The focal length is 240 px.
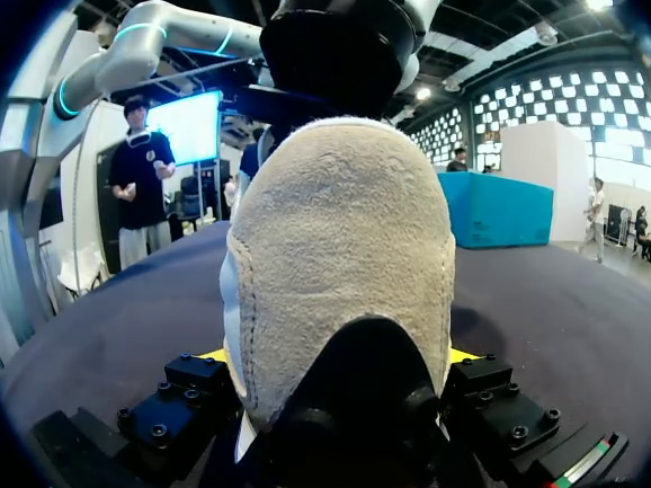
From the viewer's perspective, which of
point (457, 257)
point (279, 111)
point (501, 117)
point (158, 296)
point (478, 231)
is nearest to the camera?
point (279, 111)

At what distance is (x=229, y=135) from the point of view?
508.9 cm

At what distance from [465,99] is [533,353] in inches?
286.57

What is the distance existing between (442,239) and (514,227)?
0.464 meters

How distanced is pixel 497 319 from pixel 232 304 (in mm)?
208

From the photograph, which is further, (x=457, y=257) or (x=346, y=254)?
(x=457, y=257)

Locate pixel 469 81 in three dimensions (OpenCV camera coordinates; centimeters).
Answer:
(370.8, -444.6, 436.0)

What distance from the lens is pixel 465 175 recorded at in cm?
35.2

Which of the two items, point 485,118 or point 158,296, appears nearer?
point 158,296

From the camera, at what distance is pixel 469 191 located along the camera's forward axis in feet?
1.154

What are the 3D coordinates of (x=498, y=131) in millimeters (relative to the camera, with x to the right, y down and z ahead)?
(4182, -2887, 4215)

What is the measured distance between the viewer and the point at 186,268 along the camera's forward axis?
1.075ft

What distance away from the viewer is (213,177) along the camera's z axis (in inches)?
169.46

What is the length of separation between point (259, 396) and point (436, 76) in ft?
23.483

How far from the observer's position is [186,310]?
20.1 cm

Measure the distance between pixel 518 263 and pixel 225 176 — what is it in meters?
5.091

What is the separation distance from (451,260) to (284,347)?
0.053m

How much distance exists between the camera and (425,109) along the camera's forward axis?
5.883 m

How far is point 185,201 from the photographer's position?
3302mm

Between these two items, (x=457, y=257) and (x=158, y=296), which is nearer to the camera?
(x=158, y=296)

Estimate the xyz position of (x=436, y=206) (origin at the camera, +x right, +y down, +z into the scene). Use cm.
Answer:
(3.2, -1.1, 6.2)

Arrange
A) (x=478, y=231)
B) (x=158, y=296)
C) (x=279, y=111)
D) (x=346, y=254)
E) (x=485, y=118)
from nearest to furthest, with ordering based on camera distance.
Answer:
1. (x=346, y=254)
2. (x=279, y=111)
3. (x=158, y=296)
4. (x=478, y=231)
5. (x=485, y=118)

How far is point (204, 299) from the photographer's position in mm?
225
